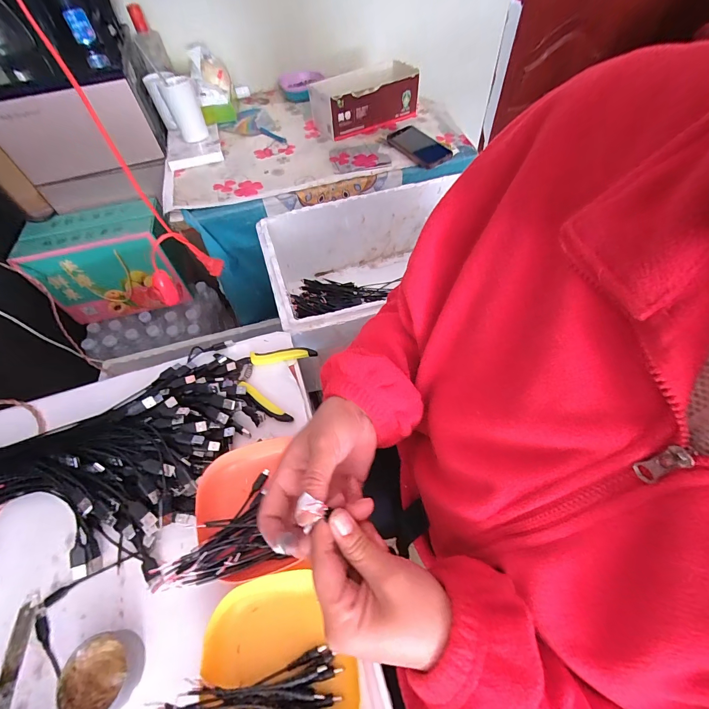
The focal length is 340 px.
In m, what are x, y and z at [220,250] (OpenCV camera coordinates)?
(-0.313, -0.243, 0.795)

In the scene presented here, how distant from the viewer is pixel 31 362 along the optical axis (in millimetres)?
728

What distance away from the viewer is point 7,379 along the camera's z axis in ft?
2.27

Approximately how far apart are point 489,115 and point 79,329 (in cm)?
174.9

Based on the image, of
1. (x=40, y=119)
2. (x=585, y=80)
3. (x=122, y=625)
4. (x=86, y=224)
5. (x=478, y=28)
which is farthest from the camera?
(x=478, y=28)

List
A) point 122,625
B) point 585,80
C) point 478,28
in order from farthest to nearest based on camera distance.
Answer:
point 478,28 → point 122,625 → point 585,80

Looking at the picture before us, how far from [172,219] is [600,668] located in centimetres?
85.7

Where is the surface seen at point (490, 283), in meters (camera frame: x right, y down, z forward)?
(0.093, -0.049, 0.232)

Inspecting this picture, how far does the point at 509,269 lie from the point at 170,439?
0.41 meters

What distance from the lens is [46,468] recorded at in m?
0.41

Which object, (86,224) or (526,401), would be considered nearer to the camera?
(526,401)

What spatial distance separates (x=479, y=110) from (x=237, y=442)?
5.646 feet

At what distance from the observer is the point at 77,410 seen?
1.648 ft

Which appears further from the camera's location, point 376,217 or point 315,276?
point 315,276

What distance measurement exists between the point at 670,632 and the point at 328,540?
18.1 cm

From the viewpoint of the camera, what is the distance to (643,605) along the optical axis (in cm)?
16.7

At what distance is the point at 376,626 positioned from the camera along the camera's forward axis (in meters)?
0.20

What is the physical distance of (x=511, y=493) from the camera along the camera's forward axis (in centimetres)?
23.0

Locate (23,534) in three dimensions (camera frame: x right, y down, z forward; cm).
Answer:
(-39.9, 21.7, 41.0)

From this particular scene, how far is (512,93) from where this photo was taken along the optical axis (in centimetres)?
149.1

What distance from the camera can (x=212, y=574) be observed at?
0.34 m

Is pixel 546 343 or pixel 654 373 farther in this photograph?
pixel 546 343

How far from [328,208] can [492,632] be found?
0.77 m
